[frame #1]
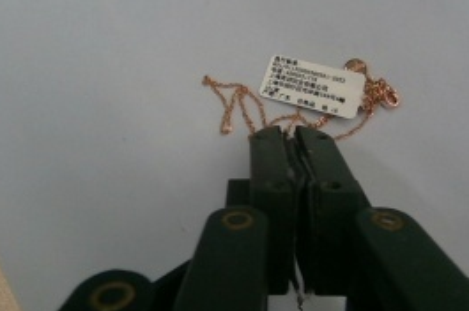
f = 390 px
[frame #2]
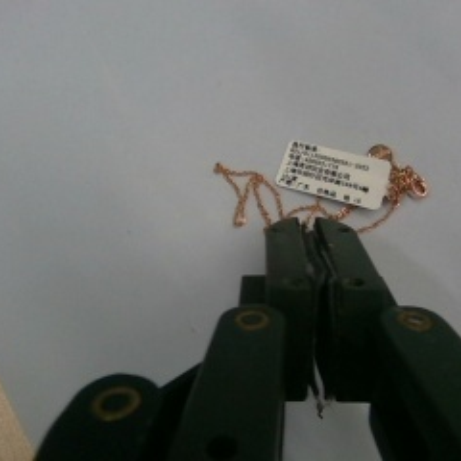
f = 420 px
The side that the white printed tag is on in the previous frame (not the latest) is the right.
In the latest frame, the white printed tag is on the right.
